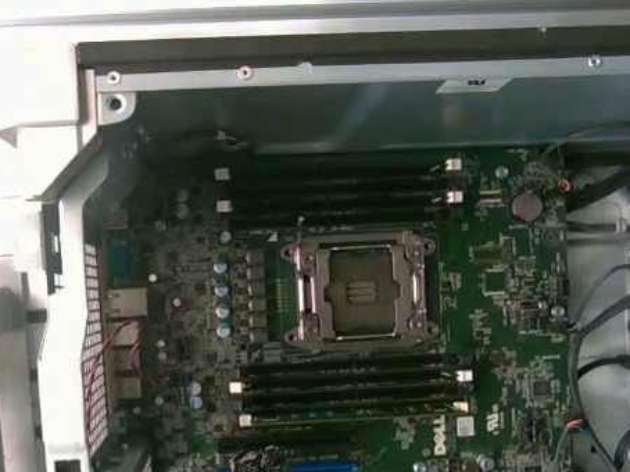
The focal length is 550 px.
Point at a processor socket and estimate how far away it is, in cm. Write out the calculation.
Position in the image: (361, 281)
Edges: (298, 293), (423, 289)
Span in the image = sqrt((423 - 298)^2 + (293 - 289)^2) = 125 px
True span ≈ 8.2 cm
Distance from the camera = focal length * true span / span in the image = 550 * 8.2 / 125 = 36.1 cm
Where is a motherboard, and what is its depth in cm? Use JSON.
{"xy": [354, 314], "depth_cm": 35.8}
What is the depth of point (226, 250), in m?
0.355
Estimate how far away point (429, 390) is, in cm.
36.0
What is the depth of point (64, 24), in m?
0.367
